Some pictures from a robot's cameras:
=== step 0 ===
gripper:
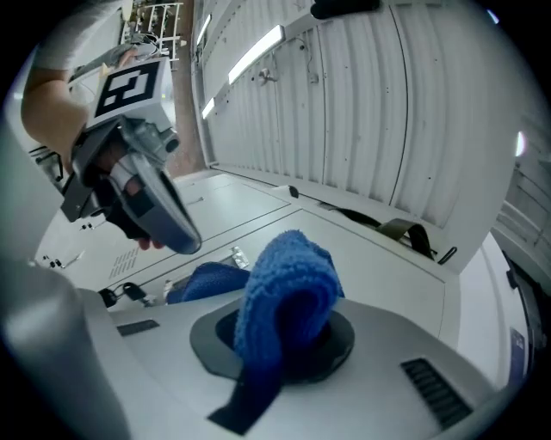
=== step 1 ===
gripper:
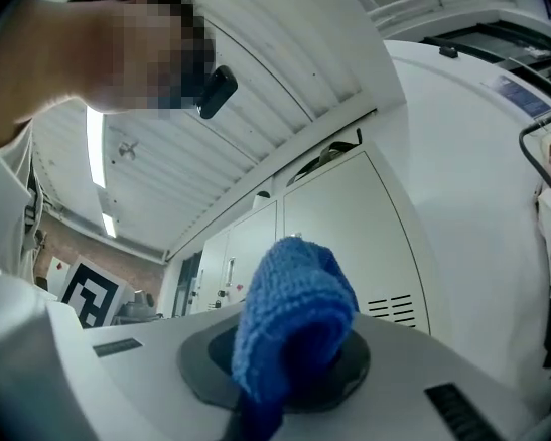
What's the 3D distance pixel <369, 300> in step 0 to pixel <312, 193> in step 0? 4.4 feet
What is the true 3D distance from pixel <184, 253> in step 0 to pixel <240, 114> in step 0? 9.9 feet
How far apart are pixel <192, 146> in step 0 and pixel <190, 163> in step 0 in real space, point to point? 1.8 feet
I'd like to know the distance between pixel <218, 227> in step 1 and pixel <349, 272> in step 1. 7.3 feet
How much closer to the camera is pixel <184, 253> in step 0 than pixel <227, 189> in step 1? 6.2 feet
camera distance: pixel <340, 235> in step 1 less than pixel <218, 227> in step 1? yes
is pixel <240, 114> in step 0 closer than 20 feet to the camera yes
